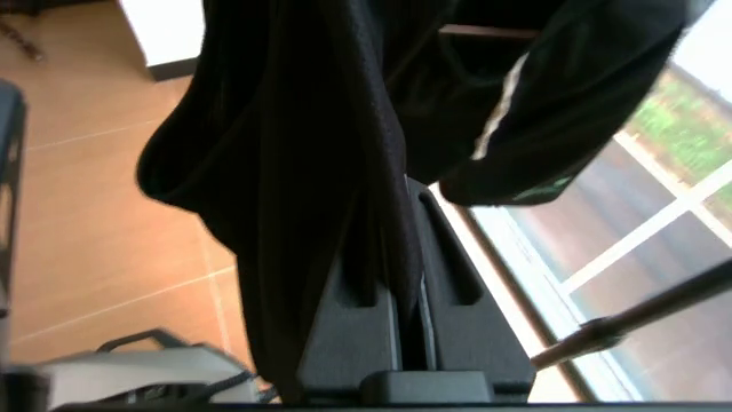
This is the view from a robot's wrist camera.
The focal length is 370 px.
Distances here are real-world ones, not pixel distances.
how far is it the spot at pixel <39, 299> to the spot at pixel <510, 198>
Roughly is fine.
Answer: They're about 1.5 m apart.
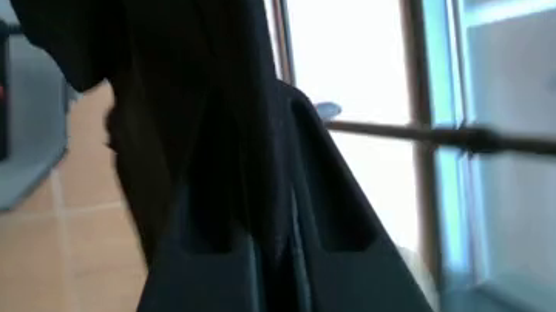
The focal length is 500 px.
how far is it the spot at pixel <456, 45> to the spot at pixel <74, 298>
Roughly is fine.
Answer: They're about 1.2 m apart.
